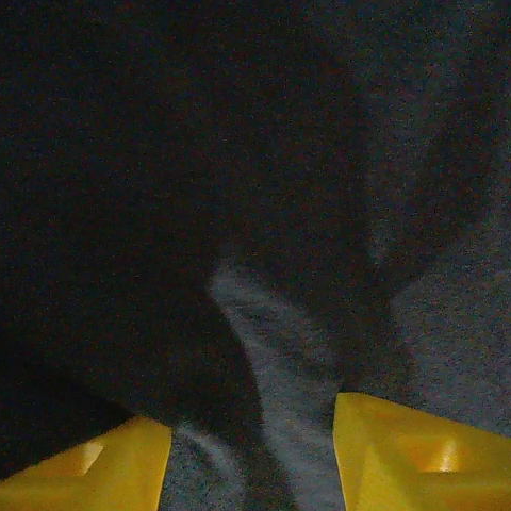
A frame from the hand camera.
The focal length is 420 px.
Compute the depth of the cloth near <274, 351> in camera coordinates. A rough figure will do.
Somewhere near 9 centimetres.

